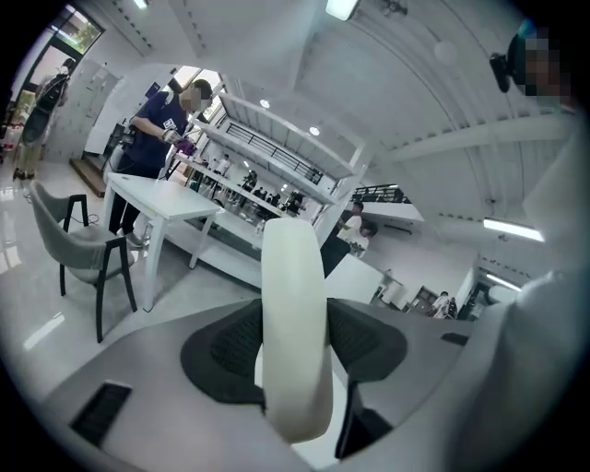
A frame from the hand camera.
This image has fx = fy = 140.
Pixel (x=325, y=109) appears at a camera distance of 1.65 m.
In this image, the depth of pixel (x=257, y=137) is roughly 6.25 m.
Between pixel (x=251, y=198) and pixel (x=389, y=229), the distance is 5.54 m.
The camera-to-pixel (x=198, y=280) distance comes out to 1.24 m.
